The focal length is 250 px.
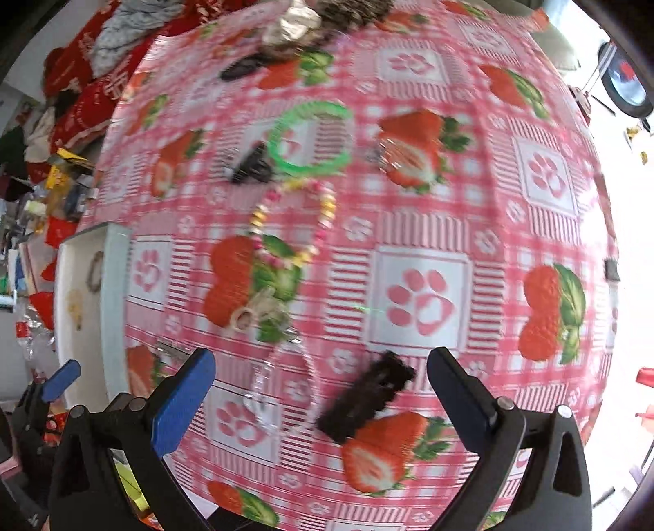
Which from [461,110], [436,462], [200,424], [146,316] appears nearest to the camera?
[436,462]

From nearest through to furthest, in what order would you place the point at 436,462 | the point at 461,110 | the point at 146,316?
the point at 436,462
the point at 461,110
the point at 146,316

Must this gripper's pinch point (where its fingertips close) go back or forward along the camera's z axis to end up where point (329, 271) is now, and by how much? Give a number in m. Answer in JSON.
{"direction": "forward", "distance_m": 0.049}

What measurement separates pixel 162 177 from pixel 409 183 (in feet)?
0.846

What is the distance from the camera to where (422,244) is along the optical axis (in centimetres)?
16.5

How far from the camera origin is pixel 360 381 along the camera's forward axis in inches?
6.41

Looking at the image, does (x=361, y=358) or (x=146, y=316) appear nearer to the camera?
(x=361, y=358)

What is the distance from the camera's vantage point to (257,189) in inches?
7.83

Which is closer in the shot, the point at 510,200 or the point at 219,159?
the point at 510,200

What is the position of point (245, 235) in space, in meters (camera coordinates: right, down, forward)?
(-0.061, -0.035, 0.196)

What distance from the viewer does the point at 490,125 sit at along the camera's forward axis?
15.7cm

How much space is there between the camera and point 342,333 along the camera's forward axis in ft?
0.564

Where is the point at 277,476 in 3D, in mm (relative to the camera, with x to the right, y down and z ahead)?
(-38, 176, 171)

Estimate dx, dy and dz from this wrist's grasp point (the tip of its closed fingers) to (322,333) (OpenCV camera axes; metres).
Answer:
(0.000, 0.002, 0.046)

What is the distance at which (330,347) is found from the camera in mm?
173

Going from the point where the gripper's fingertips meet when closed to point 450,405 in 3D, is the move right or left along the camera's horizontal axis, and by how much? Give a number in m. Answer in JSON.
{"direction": "right", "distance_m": 0.049}

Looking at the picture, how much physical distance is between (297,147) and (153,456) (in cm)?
22.2

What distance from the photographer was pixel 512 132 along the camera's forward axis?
15.2cm

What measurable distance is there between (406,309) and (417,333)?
0.061 feet

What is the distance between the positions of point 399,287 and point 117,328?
28.7 cm

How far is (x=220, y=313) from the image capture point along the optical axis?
0.637 feet

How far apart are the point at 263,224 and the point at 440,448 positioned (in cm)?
22.7

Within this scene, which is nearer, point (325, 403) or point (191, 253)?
point (325, 403)

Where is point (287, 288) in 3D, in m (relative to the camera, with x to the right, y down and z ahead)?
(-0.024, 0.007, 0.184)

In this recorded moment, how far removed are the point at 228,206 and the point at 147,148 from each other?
0.198 m

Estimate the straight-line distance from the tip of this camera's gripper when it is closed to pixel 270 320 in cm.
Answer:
6.7

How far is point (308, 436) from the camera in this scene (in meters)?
0.169
